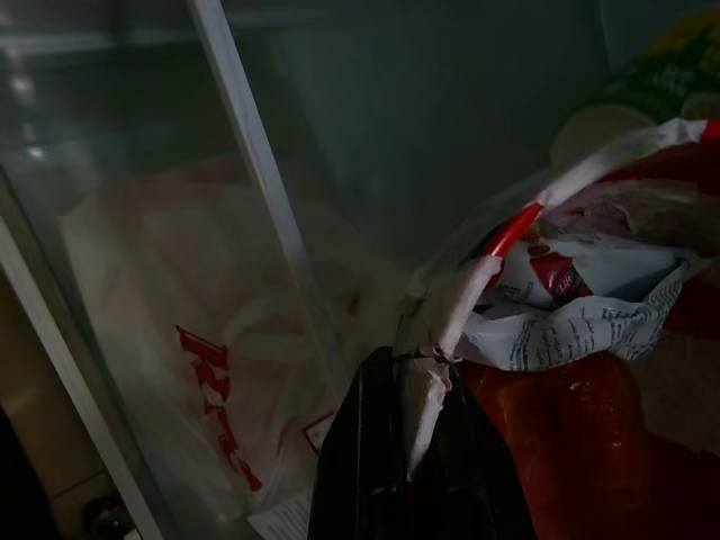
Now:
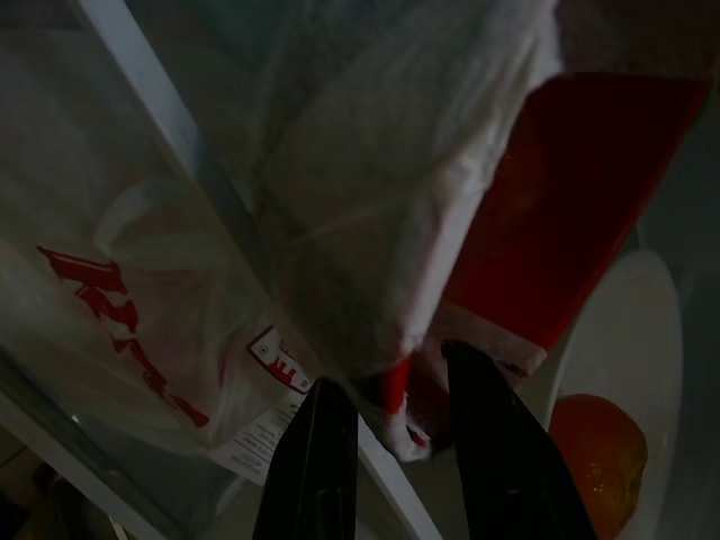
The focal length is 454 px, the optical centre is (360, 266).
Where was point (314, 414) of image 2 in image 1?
on the gripper
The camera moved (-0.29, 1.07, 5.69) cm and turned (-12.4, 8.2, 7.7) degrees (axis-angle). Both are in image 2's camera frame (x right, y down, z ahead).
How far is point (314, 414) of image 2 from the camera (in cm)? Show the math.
Match in image 1: it moves with the camera, so can't triangulate
Depth by eye ≈ 8.0 cm
